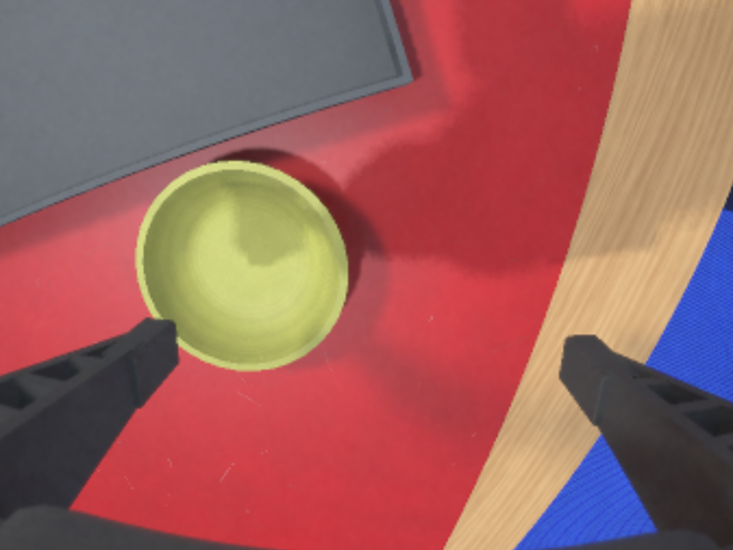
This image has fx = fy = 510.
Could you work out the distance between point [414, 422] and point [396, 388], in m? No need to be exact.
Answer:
I'd say 0.02 metres.
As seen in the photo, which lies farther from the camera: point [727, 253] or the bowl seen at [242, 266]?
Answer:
Point [727, 253], it's more distant.
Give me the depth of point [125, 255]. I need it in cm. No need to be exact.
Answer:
Estimated at 20 centimetres.
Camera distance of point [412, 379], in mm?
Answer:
Depth: 222 millimetres.
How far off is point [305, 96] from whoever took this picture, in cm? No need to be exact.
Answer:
Its depth is about 18 centimetres.
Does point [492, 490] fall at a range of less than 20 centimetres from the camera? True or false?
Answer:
False.
